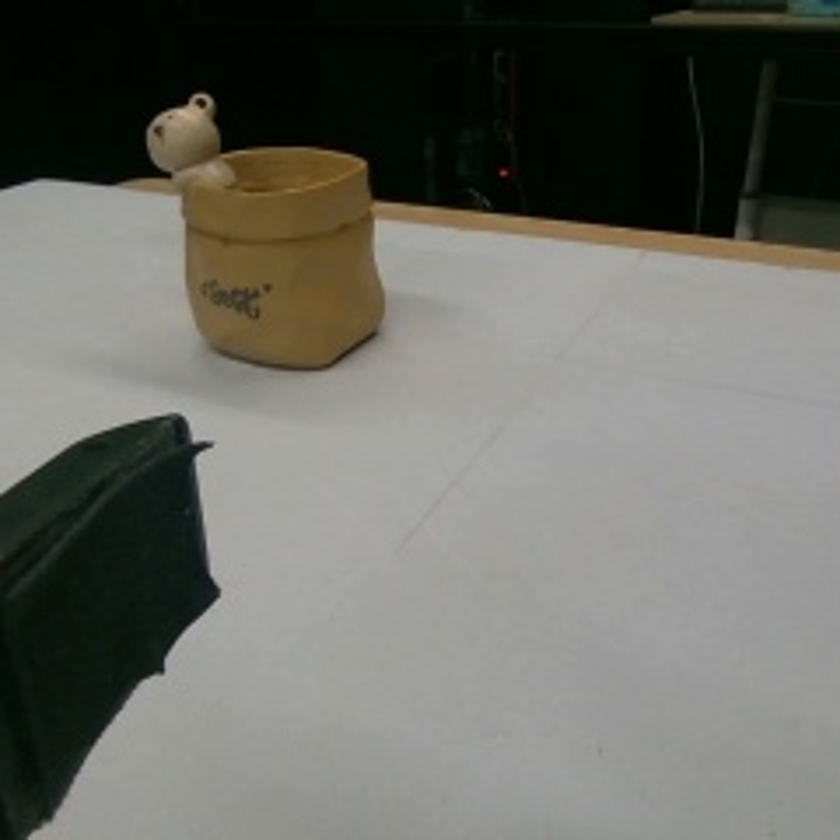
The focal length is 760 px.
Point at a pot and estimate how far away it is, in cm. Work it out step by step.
Position in the image: (281, 264)
Endpoints: (188, 267), (373, 251)
Span in pixels = sqrt((373 - 188)^2 + (267 - 251)^2) = 186 px
Real span: about 7.7 cm
Depth = focal length * real span / span in pixels = 760 * 7.7 / 186 = 31.5 cm
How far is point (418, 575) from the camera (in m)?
0.216
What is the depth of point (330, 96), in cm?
146.5
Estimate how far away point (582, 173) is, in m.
1.854
